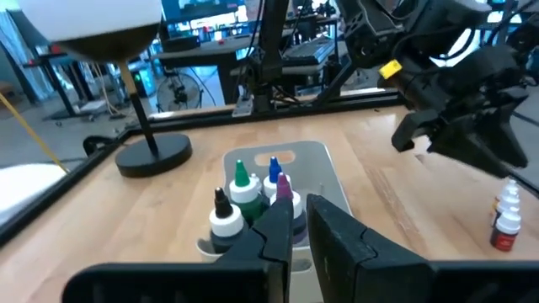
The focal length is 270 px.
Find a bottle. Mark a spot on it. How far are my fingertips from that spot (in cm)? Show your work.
Where the fingertips would meet: at (296, 202), depth ~ 11.0 cm
Bottle: at (227, 222), depth ~ 23.7 cm
Forward = object depth - fingertip depth = 23.7 - 11.0 = 12.7 cm
Right of the fingertips ~ -4.8 cm
Down from the fingertips ~ 4.0 cm
Total distance = sqrt(forward**2 + right**2 + down**2) = sqrt(12.7**2 + (-4.8)**2 + 4.0**2) = 14.2 cm
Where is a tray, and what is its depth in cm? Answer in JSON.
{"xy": [309, 168], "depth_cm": 40.1}
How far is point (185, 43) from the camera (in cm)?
120.2
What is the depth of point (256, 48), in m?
0.628
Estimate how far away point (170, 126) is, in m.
0.730
